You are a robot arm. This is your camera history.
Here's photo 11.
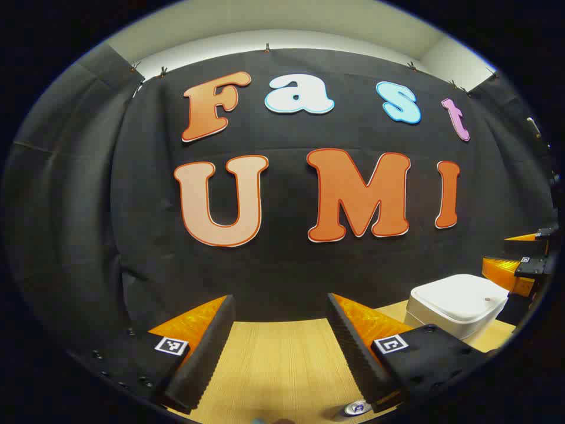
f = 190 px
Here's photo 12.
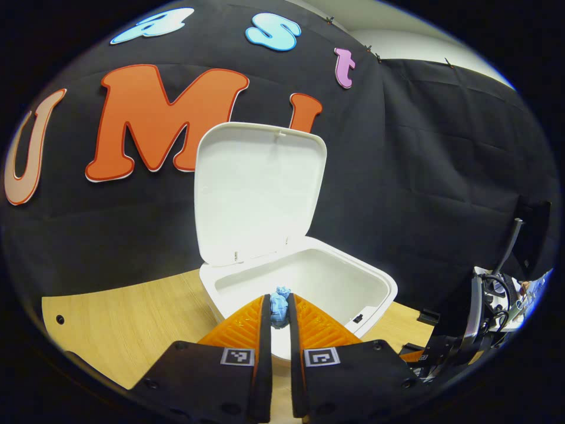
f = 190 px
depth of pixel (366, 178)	80.7 centimeters
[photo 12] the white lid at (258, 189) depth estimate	23.0 centimeters
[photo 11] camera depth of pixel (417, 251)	51.5 centimeters
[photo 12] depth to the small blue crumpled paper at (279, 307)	11.9 centimeters
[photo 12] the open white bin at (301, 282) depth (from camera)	32.8 centimeters
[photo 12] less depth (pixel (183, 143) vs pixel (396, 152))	Pixel (183, 143)
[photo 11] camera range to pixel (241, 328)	47.0 centimeters
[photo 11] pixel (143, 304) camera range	42.0 centimeters
